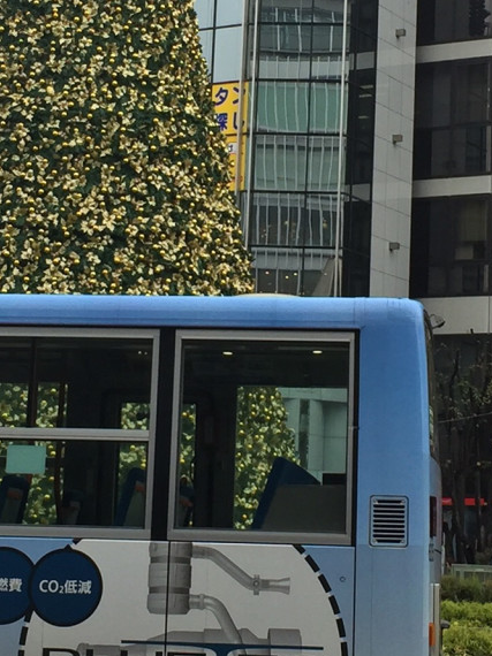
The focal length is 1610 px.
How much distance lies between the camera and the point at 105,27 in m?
14.9

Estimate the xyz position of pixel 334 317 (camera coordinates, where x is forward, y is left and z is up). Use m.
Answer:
(8.99, -0.49, 0.06)

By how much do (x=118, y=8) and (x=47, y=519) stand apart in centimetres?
735

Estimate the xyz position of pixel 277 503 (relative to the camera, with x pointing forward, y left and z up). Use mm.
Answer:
(8831, -169, -954)

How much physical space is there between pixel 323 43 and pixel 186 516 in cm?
3503

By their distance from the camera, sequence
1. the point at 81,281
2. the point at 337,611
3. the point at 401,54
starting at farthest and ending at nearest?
1. the point at 401,54
2. the point at 81,281
3. the point at 337,611

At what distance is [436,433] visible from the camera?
970cm

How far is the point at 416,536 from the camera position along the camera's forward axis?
875 cm

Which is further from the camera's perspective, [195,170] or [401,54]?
[401,54]

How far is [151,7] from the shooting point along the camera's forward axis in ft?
50.0

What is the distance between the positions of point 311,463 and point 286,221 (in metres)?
33.3

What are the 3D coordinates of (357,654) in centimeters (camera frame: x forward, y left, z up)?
(871, -60, -174)

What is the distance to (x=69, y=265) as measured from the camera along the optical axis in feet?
46.4

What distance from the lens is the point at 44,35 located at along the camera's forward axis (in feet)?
48.5

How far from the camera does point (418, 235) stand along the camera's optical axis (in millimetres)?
45293

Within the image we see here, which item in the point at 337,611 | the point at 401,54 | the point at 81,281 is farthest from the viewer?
the point at 401,54

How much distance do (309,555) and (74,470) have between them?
1.35 meters

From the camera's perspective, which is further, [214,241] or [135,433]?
[214,241]

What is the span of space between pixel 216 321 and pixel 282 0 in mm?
34776

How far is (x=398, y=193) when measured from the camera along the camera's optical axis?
44.1m

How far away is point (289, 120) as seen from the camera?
4234cm

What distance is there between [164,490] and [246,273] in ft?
21.9

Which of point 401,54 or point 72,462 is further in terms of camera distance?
point 401,54
